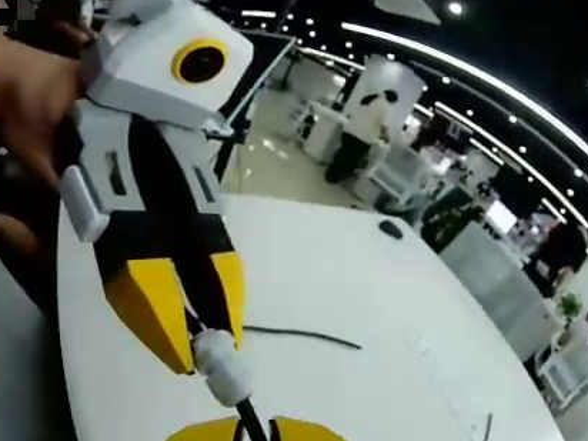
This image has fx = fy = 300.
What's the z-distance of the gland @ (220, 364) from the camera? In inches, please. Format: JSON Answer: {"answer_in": 4.3}
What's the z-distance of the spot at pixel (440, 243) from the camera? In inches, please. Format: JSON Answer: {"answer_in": 95.3}
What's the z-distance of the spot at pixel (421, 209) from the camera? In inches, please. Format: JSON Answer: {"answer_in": 121.4}
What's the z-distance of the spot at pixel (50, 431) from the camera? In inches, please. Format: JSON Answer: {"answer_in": 6.3}
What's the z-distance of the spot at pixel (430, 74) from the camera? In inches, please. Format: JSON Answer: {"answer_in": 197.7}
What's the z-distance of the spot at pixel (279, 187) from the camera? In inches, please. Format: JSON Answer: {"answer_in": 117.0}
